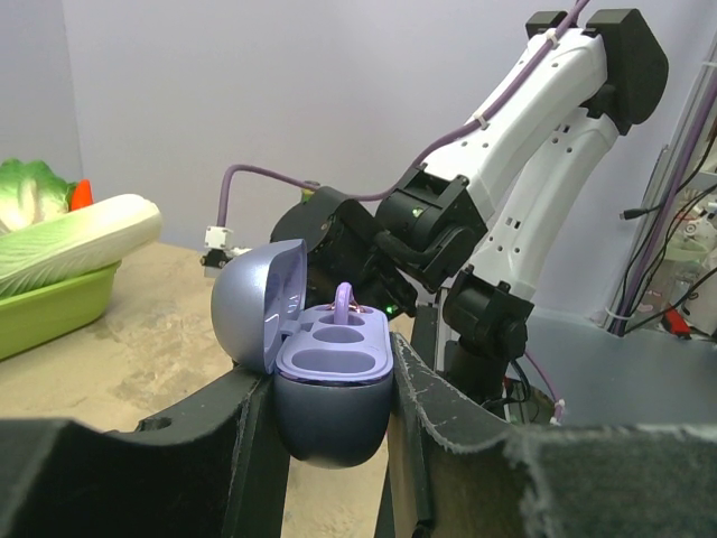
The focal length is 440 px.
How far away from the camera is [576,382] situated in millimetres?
579

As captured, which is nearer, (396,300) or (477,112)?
(396,300)

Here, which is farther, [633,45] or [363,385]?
[633,45]

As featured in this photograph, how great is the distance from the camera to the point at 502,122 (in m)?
0.359

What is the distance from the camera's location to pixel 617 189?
68.3cm

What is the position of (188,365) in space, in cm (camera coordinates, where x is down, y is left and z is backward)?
(10.8, 20.5, -50.5)

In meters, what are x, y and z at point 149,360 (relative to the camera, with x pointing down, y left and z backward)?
(0.102, 0.252, -0.505)

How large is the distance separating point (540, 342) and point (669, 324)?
28.8 centimetres

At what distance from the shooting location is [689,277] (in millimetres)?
754

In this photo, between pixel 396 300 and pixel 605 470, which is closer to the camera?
pixel 605 470

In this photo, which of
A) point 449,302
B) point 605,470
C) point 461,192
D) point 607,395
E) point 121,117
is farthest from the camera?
point 121,117

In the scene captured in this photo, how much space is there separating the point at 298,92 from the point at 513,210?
443 mm

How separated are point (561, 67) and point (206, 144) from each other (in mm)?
619

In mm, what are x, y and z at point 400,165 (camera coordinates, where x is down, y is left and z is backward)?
(-179, -58, -730)

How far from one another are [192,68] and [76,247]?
41.3 centimetres

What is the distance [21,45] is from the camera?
690 millimetres

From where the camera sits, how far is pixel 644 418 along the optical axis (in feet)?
1.736

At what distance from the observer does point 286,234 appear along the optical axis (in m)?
0.304

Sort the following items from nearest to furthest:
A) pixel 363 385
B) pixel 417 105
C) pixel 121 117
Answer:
pixel 363 385 < pixel 417 105 < pixel 121 117

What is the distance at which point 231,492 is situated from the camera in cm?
6.7

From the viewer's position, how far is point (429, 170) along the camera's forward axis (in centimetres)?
36.5

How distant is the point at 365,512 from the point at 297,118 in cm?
60.3

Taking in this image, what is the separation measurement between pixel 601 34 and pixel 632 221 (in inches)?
16.61
